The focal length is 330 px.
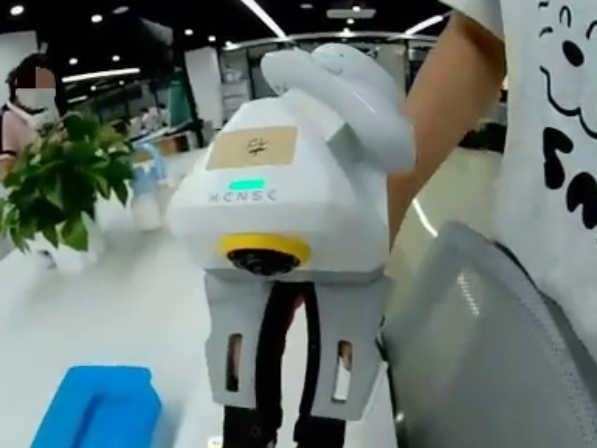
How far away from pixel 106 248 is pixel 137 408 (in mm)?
552

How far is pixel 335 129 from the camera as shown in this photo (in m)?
0.082

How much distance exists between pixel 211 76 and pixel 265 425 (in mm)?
6242

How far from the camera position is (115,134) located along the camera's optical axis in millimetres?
641

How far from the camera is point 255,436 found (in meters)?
0.117

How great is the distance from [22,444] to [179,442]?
238mm

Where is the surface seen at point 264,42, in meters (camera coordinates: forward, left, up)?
(5.381, 0.567, 3.403)

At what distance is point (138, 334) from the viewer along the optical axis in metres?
0.411

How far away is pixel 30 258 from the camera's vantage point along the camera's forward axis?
29.30 inches

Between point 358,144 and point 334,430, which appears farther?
point 334,430

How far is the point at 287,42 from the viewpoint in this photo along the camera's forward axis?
17.841ft

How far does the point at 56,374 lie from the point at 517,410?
1.817ft

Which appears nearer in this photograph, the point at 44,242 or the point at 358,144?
the point at 358,144

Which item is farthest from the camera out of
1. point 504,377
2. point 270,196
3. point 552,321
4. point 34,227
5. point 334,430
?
point 34,227

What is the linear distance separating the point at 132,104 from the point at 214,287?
5946 millimetres

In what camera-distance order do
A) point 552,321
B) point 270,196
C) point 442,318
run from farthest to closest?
point 442,318
point 552,321
point 270,196

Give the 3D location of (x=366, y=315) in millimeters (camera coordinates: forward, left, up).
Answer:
(125, -27, -36)

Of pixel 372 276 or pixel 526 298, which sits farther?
pixel 526 298

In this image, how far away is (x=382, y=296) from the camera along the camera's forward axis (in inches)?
4.92

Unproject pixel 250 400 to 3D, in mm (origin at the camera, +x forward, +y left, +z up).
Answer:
(122, 20, -74)

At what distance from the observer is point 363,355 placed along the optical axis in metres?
0.120

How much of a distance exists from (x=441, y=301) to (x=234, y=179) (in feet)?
0.952

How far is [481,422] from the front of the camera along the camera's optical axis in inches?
7.98
